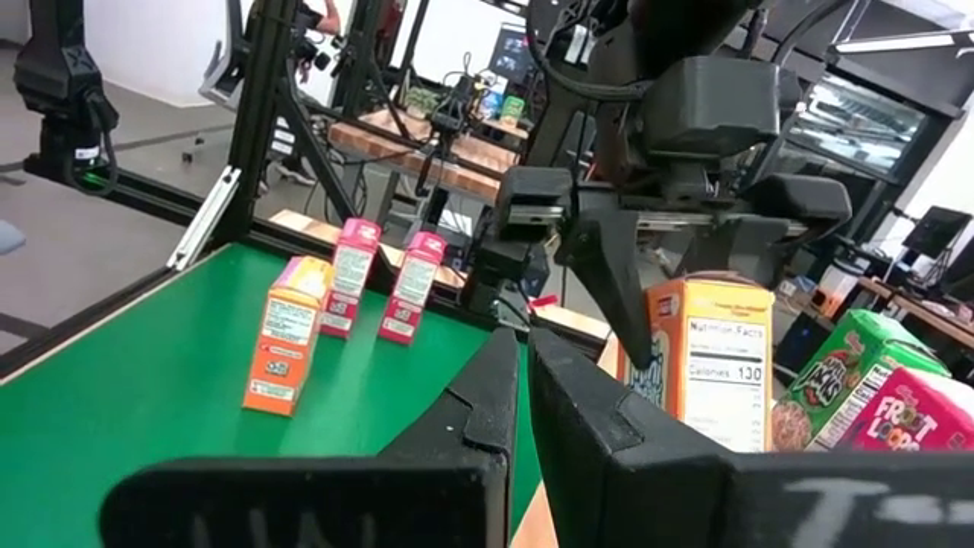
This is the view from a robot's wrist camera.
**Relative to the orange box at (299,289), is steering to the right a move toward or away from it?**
away from

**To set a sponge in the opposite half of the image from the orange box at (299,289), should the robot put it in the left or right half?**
right

